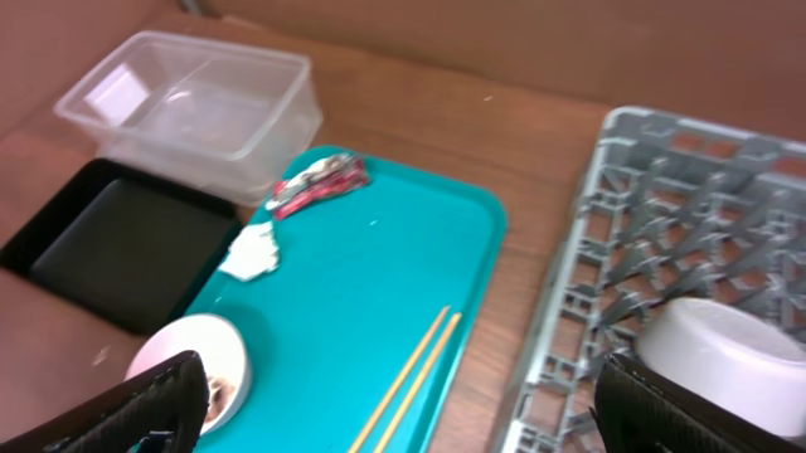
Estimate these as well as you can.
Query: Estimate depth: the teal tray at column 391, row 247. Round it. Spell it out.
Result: Fifty centimetres
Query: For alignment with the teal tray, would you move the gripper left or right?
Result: Left
